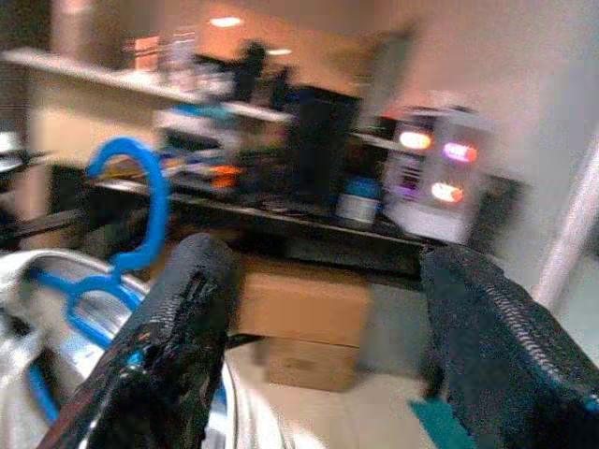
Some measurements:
1. I wonder if the spot at (571,214) is further away from the camera than the spot at (164,340). Reply YES or NO.
YES
2. At what distance from the camera does the spot at (192,345) appear? A rough figure will do. Say it as you would aloud.
sixty-five millimetres
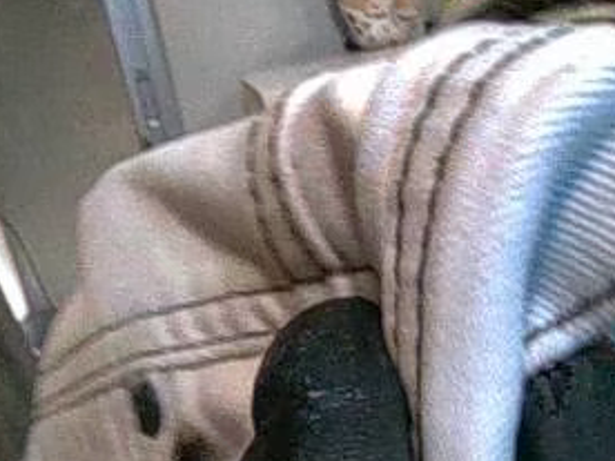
3. I wonder if the spot at (243,364) is further away from the camera than the spot at (428,221). Reply YES or NO.
YES
4. At what distance from the camera does the spot at (480,317) appear? A rough figure will do. Say it as you would aloud.
seventy millimetres
